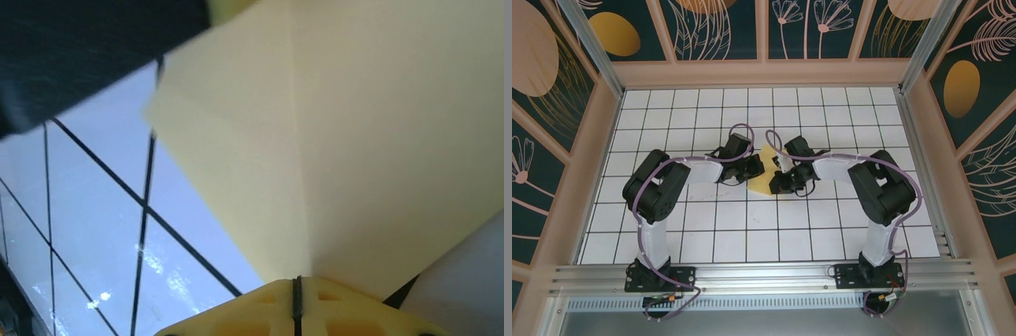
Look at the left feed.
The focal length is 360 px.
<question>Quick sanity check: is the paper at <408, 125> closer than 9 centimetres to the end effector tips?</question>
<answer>yes</answer>
